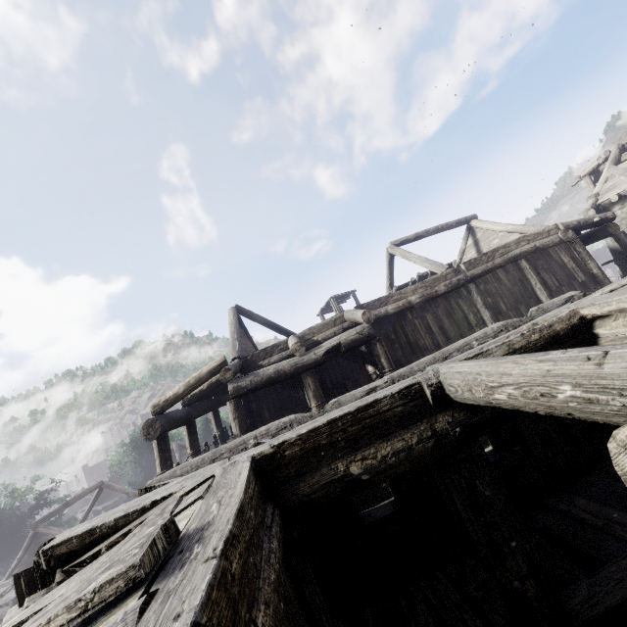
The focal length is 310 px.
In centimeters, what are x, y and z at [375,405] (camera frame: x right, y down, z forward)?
(68, 100, 343)

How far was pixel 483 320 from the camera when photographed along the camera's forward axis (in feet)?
38.5

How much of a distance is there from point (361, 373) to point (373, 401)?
26.1 ft

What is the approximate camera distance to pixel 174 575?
1.47 m

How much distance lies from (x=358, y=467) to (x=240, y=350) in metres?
9.72

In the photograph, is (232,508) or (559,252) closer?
(232,508)

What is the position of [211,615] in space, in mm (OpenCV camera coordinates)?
(-393, 1161, 1204)

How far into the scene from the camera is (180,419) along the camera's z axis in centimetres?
1007

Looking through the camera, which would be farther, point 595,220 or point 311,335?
point 595,220

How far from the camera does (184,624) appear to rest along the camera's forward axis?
1068mm

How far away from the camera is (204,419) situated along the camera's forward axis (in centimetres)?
5078

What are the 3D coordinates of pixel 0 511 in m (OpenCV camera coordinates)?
(-28.67, 18.17, 28.72)

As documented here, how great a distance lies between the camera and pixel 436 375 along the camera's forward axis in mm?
3502

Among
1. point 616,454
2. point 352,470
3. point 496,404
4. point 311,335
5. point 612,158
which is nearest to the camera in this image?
point 616,454

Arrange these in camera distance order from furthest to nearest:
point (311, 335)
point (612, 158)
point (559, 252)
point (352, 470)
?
point (612, 158) > point (559, 252) > point (311, 335) > point (352, 470)

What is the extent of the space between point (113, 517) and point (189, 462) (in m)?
2.24

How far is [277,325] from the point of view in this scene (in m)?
17.4

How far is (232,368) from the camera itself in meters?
9.23

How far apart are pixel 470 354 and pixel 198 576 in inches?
132

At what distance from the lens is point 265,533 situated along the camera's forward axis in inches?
96.3

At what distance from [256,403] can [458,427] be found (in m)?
8.64

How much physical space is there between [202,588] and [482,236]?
19.1 m

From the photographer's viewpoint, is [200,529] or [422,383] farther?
[422,383]
